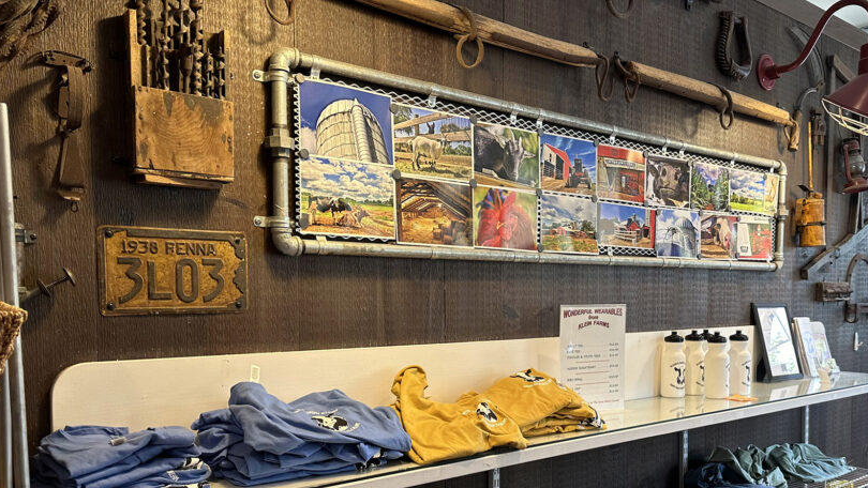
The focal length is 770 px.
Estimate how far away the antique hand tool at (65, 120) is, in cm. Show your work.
Edge pixels: (56, 50), (74, 210)
True span across the view ≈ 30.2 cm
Span in pixels = √((74 - 56)² + (210 - 50)²) = 161 px
Depth = focal length · true span / span in pixels = 770 · 30.2 / 161 = 144.4 cm
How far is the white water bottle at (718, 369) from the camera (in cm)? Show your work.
Edge pixels: (717, 331), (717, 399)
True span across the view ≈ 23.3 cm
Span in pixels = 399 - 331 = 68 px
Depth = focal length · true span / span in pixels = 770 · 23.3 / 68 = 263.8 cm
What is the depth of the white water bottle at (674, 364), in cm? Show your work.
Edge pixels: (673, 331), (672, 398)
True span across the view ≈ 23.0 cm
Span in pixels = √((673 - 672)² + (398 - 331)²) = 67 px
Depth = focal length · true span / span in pixels = 770 · 23.0 / 67 = 264.3 cm
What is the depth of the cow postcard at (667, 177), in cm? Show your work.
Edge pixels: (668, 157), (668, 207)
True span across the view ≈ 17.2 cm
Span in pixels = 207 - 157 = 50 px
Depth = focal length · true span / span in pixels = 770 · 17.2 / 50 = 264.9 cm
